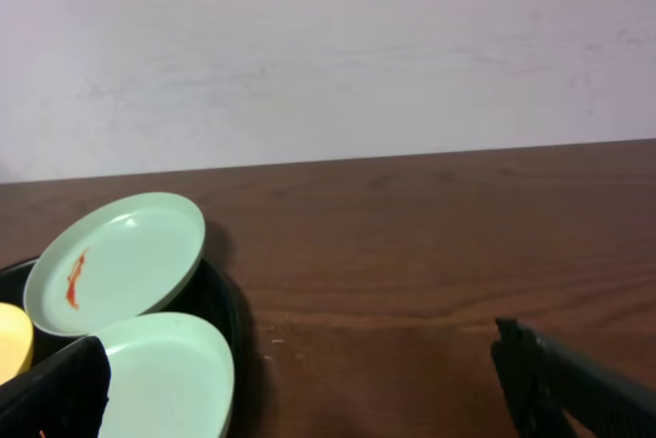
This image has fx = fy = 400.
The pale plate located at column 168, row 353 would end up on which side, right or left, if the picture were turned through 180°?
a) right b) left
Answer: a
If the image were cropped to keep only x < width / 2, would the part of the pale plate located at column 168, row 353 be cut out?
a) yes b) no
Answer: b
